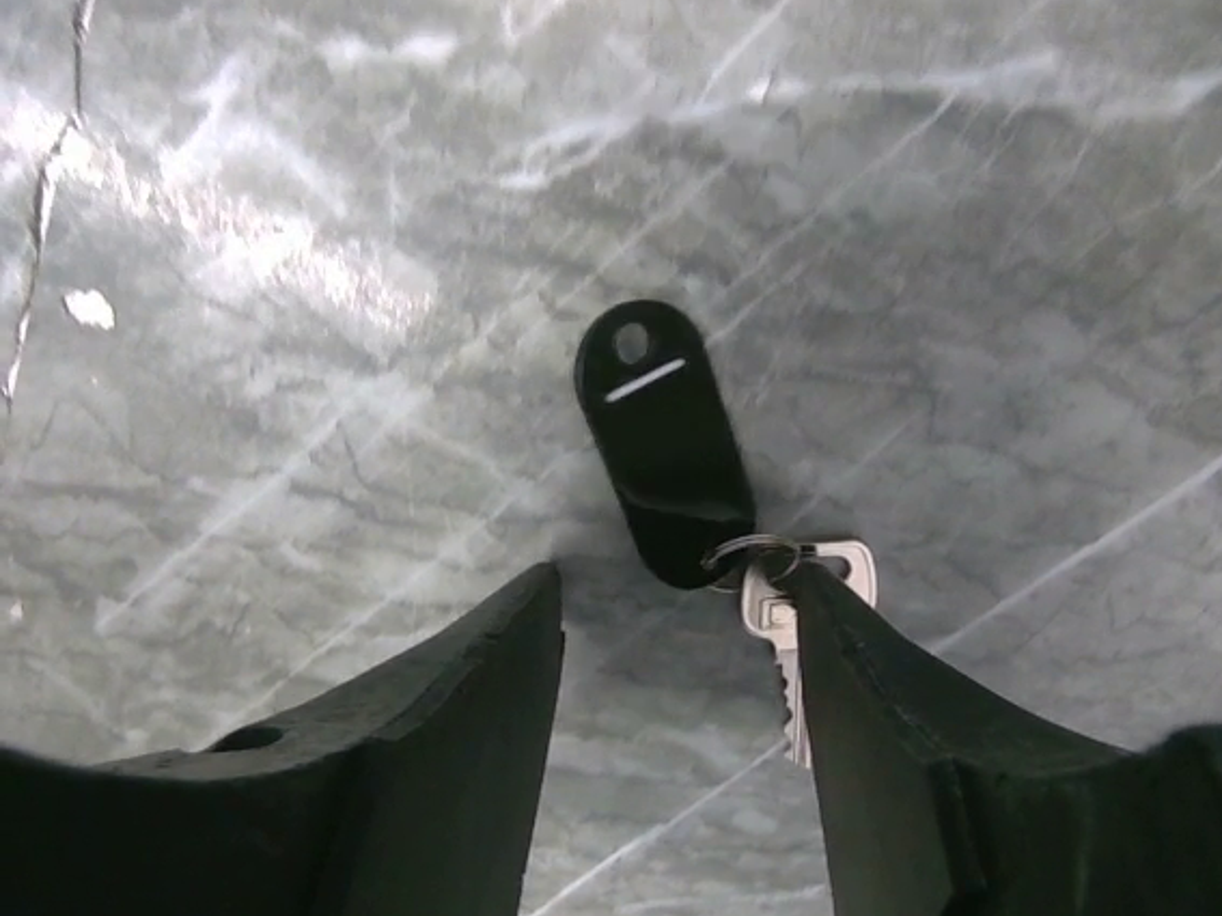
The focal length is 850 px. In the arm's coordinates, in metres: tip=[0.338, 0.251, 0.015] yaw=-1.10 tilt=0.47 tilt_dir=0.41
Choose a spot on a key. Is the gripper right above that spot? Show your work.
Key: pixel (768, 613)
Spot straight below the gripper: (675, 576)
Error right in the image ~ 0.016 m
Error up in the image ~ -0.006 m
Image right, in the arm's axes = (cos(yaw), sin(yaw)) = (cos(-1.10), sin(-1.10)) = (0.454, -0.891)
Image up, in the arm's axes = (-sin(yaw), cos(yaw)) = (0.891, 0.454)
Move = error right * image right + error up * image up = 0.016 * (0.454, -0.891) + (-0.006) * (0.891, 0.454) = (0.002, -0.017) m
New position = tip + move = (0.338, 0.251) + (0.002, -0.017) = (0.340, 0.234) m
Length of the move = sqrt(0.002**2 + (-0.017)**2) = 0.017 m
Lined up (within 0.02 m)? 0.017 < 0.02, so yes
